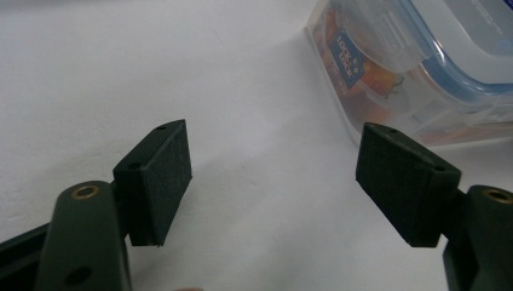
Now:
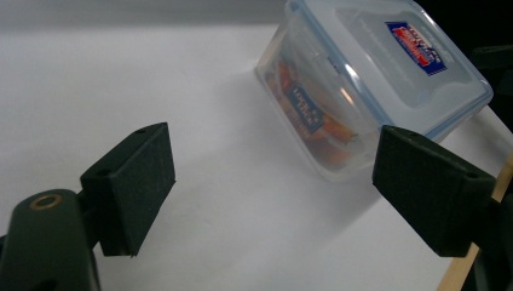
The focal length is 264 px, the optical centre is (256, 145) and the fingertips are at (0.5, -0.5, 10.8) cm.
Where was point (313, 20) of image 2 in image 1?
out of view
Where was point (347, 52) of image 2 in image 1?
out of view
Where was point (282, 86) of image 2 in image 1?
[327, 37]
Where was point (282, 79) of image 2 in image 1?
[328, 28]
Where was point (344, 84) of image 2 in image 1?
[388, 9]
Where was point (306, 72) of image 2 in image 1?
[351, 10]
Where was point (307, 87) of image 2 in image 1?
[351, 31]
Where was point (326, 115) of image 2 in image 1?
[367, 61]
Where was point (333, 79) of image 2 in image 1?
[377, 7]
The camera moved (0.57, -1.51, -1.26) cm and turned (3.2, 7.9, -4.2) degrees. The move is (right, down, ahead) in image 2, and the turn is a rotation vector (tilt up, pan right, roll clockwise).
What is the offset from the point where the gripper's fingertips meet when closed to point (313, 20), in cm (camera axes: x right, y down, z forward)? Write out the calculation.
In image 1: out of view, so can't triangulate
Estimated depth ~ 15.5 cm
Right of the camera = (x - centre x) * depth / focal length = (313 - 256) * 15.5 / 264 = 3.3 cm
Down from the camera = (y - centre y) * depth / focal length = (20 - 145) * 15.5 / 264 = -7.3 cm
Offset = (right, down, depth) - fingertips = (3.3, -7.3, 15.5) - (0.5, -0.5, 10.8) = (2.8, -6.8, 4.7) cm
Between the fingers? no
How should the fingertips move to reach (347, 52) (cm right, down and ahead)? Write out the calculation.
In image 1: out of view, so can't triangulate
Estimated depth ~ 15.4 cm
Right of the camera = (x - centre x) * depth / focal length = (347 - 256) * 15.4 / 264 = 5.3 cm
Down from the camera = (y - centre y) * depth / focal length = (52 - 145) * 15.4 / 264 = -5.4 cm
Offset = (right, down, depth) - fingertips = (5.3, -5.4, 15.4) - (0.5, -0.5, 10.8) = (4.8, -4.9, 4.6) cm
Between the fingers? no
